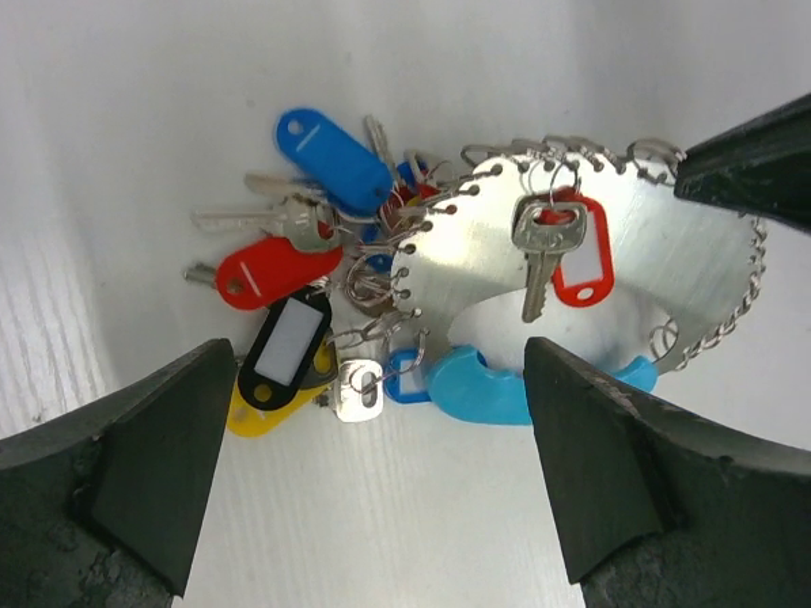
If someone viewed this photo upside down, would the light-blue plastic handle located at (485, 388) look lower than the red tag located at (599, 285) to them? -> No
Scanning the photo bottom row first and moving up, which gets encountered later, the red tag located at (599, 285) or the light-blue plastic handle located at (485, 388)? -> The red tag
